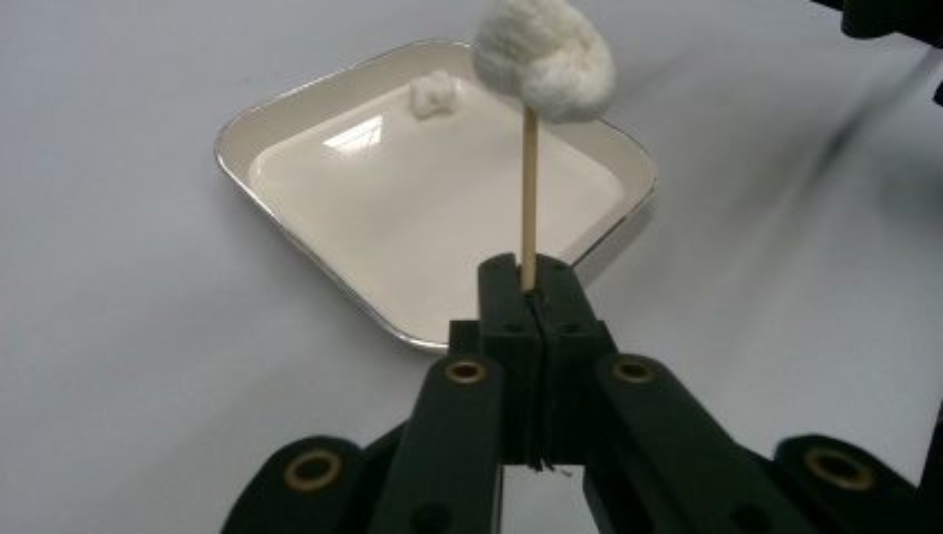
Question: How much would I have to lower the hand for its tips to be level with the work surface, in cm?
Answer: 6.0 cm

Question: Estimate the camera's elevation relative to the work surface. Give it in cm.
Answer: 15.3 cm

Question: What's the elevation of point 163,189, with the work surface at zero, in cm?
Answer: 0.0 cm

